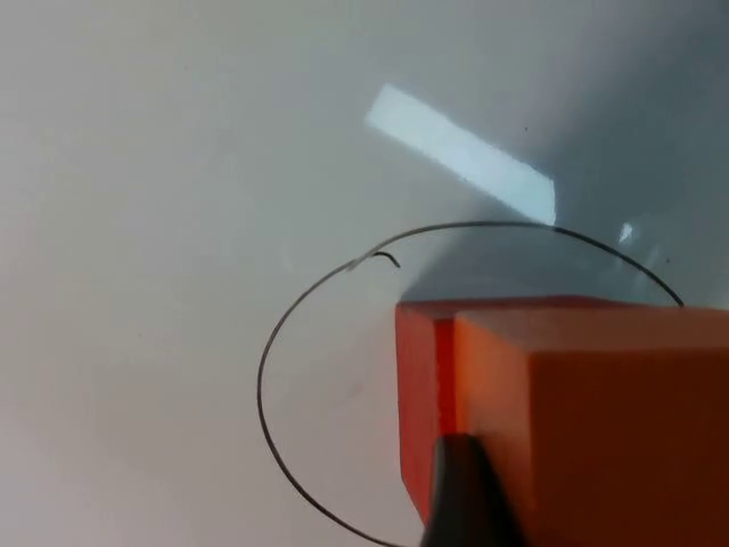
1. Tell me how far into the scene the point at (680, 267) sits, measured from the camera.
Around 7.8 inches.
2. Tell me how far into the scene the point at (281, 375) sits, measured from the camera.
Around 7.4 inches.
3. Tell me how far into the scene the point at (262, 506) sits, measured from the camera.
Around 7.5 inches.
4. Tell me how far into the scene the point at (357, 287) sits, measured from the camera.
Around 7.5 inches.
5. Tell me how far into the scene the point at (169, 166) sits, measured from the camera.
Around 7.3 inches.
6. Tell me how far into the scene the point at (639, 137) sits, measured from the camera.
Around 7.7 inches.
